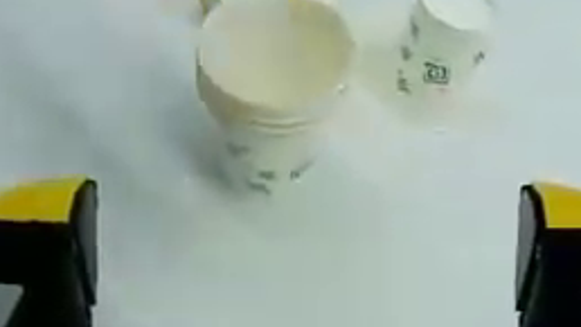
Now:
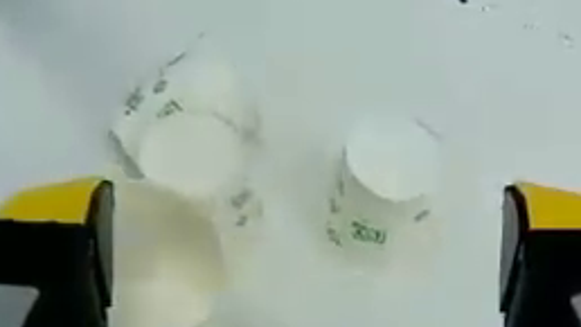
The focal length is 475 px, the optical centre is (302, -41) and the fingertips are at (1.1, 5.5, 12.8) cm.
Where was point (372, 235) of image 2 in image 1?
[440, 74]
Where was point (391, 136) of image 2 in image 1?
out of view
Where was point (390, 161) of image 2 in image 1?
[457, 8]
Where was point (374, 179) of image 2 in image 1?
[447, 15]
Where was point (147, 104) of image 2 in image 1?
out of view
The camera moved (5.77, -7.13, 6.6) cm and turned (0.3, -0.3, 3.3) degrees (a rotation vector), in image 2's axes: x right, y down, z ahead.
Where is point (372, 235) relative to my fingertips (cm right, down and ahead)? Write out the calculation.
Same point in image 1: (440, 74)
Lens distortion: too large to triangulate
Depth ≈ 21.7 cm
Right of the camera ≈ 3.7 cm
Down from the camera ≈ 14.5 cm
Offset = (right, down, depth) - fingertips = (3.7, 14.5, 21.7) - (1.1, 5.5, 12.8) = (2.6, 9.0, 8.9) cm
Is that point where the fingertips would close? no
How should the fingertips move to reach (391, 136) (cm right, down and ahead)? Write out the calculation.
Same point in image 1: out of view, so can't triangulate
Depth ≈ 23.1 cm
Right of the camera ≈ 4.6 cm
Down from the camera ≈ 9.2 cm
Offset = (right, down, depth) - fingertips = (4.6, 9.2, 23.1) - (1.1, 5.5, 12.8) = (3.5, 3.7, 10.3) cm
Is that point where the fingertips would close? no
